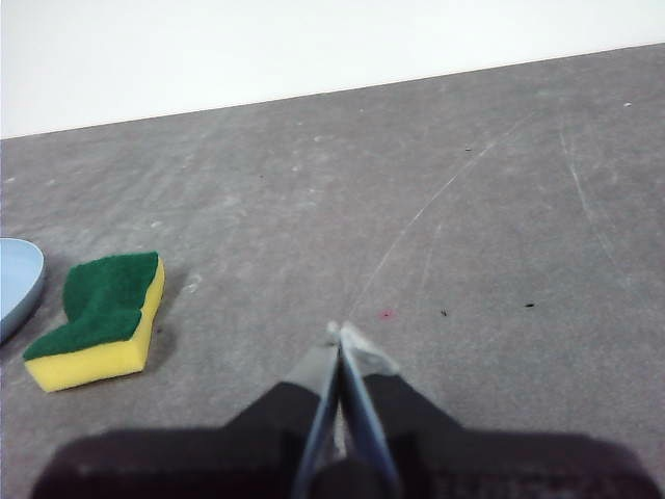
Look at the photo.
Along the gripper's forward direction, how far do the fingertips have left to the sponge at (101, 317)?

14.2 centimetres

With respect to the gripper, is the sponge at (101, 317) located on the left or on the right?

left

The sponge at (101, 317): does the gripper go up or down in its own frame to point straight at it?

down

